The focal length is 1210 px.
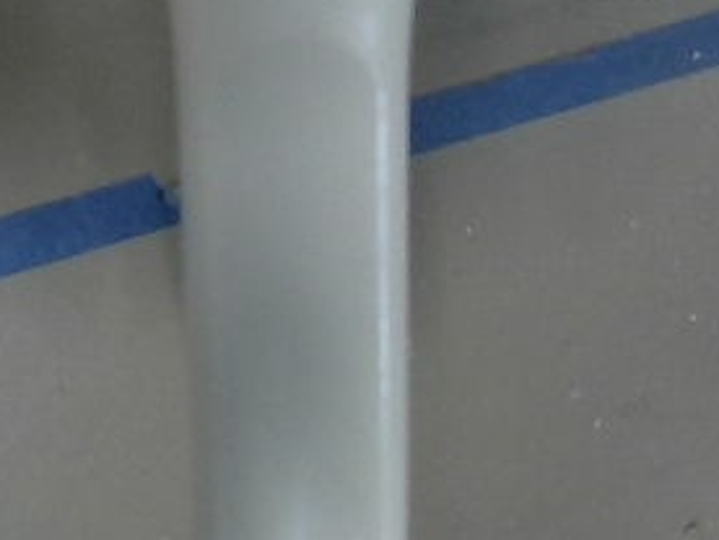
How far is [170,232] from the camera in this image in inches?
7.29

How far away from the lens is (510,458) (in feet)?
0.777

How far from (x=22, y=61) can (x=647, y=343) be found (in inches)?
5.21

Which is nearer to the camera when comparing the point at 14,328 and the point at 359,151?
the point at 359,151

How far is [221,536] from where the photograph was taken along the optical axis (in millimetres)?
129

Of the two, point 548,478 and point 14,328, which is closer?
point 14,328

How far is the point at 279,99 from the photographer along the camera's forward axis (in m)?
0.117

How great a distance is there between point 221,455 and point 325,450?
11 millimetres

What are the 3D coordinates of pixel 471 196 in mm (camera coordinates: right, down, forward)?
(18, -12, 205)

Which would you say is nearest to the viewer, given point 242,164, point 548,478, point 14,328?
point 242,164

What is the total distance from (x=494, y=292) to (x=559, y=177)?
0.023m

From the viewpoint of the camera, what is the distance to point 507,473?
0.783 ft

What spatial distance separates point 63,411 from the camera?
0.192 meters

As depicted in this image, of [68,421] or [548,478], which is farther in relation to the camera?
[548,478]

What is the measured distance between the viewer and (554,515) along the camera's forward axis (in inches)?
9.81

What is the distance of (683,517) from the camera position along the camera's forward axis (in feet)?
0.870

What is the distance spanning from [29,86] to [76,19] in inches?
0.46

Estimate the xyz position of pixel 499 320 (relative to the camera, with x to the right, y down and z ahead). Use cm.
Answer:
(2.5, 0.9, 22.0)

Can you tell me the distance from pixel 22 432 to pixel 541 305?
0.094 metres

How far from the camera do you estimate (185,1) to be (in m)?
0.116

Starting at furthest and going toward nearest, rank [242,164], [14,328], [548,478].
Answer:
[548,478] > [14,328] > [242,164]

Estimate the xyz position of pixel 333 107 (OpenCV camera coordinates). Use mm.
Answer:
(-3, -16, 118)
